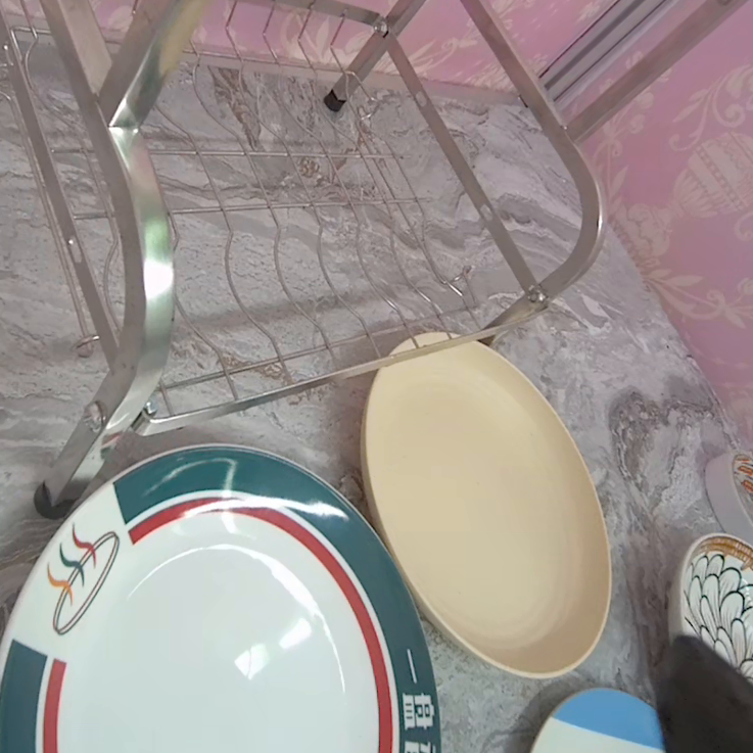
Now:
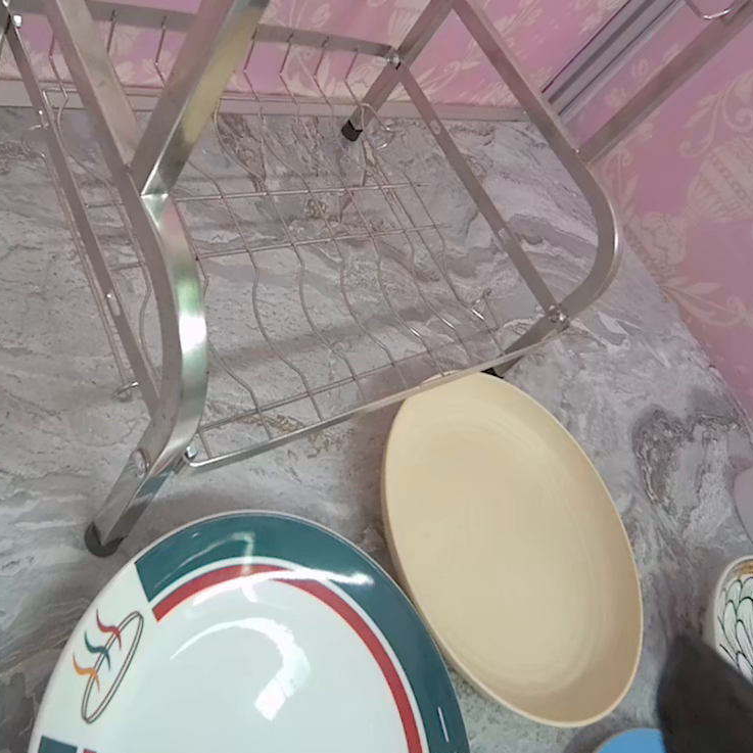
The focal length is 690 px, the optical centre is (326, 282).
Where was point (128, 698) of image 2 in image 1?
[100, 615]
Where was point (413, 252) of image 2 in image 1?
[402, 219]
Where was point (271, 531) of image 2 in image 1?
[252, 464]
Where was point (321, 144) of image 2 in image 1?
[315, 106]
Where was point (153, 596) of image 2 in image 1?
[130, 518]
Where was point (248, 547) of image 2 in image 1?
[229, 474]
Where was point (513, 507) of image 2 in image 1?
[489, 470]
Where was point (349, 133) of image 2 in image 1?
[332, 102]
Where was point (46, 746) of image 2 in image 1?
[16, 650]
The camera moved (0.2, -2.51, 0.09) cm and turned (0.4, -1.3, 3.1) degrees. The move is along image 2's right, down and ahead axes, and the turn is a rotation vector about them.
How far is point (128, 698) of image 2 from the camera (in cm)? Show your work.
Match in image 1: (100, 615)
Lens distortion: small, but non-square pixels can throw off triangulation
Estimated depth ≈ 28.1 cm
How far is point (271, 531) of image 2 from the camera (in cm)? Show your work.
Match in image 1: (252, 464)
Lens distortion: small, but non-square pixels can throw off triangulation
Estimated depth ≈ 34.0 cm
